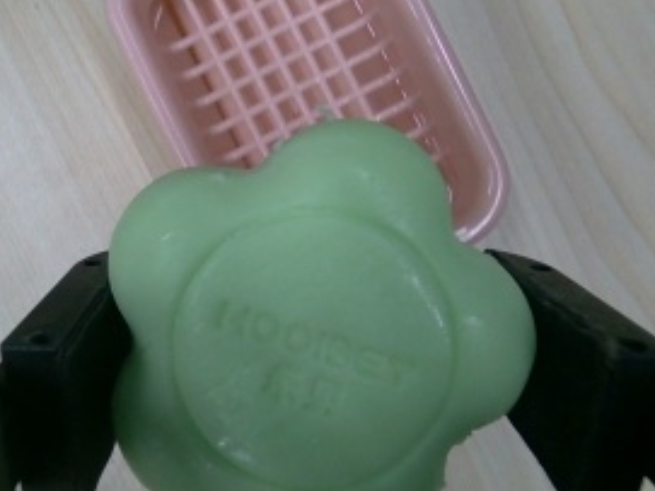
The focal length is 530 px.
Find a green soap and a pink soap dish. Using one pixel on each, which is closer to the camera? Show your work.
Green soap: at (332, 330), depth ≈ 6.2 cm
Pink soap dish: at (276, 39), depth ≈ 16.8 cm
Compare the depths: 6.2 < 16.8
Closer to the camera: green soap
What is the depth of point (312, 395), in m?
0.063
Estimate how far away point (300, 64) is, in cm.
16.9
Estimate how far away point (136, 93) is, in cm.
18.4
